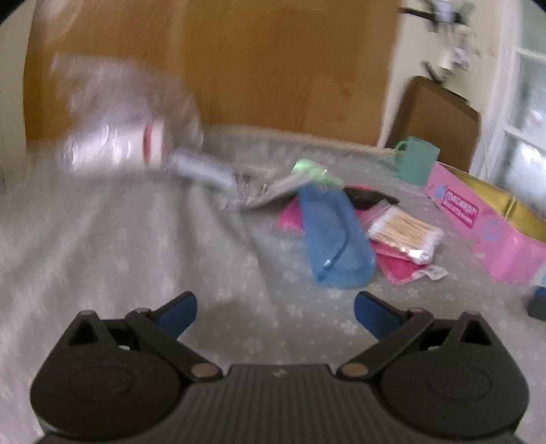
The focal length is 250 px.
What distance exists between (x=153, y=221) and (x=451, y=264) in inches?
13.07

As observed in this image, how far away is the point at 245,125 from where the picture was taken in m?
0.423

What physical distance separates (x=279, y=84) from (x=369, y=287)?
36.8cm

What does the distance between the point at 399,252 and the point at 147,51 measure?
0.462 metres

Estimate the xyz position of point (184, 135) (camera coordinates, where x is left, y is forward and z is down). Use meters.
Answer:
(0.150, 0.354, -0.150)

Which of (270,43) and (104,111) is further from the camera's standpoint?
(270,43)

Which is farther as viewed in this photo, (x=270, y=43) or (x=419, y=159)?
(x=419, y=159)

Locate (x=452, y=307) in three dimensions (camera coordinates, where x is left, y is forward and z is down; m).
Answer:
(-0.157, 0.186, 0.070)

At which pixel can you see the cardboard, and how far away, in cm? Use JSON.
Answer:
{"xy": [279, 68], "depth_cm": 37.4}

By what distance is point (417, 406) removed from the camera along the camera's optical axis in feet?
0.124

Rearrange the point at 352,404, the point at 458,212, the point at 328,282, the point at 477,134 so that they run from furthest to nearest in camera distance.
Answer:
the point at 477,134 → the point at 458,212 → the point at 328,282 → the point at 352,404

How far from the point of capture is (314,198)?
251 mm

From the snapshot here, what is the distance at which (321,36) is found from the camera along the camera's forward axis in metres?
0.349

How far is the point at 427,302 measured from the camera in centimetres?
19.1

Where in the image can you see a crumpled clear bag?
(119, 115)

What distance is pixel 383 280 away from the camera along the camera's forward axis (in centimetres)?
21.0

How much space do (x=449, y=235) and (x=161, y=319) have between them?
37.0 cm

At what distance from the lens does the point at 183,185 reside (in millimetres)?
311

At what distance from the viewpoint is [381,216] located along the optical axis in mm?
258

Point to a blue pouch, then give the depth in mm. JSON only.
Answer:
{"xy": [336, 239], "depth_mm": 205}

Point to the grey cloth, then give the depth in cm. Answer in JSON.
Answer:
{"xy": [143, 259], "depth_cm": 18.5}
